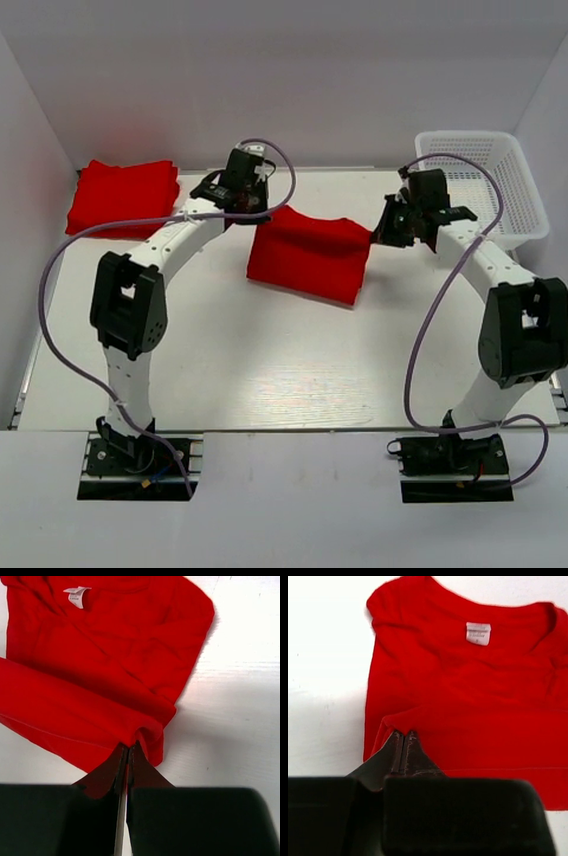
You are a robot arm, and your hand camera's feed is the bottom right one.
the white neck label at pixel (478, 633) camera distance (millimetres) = 281
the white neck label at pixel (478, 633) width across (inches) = 1
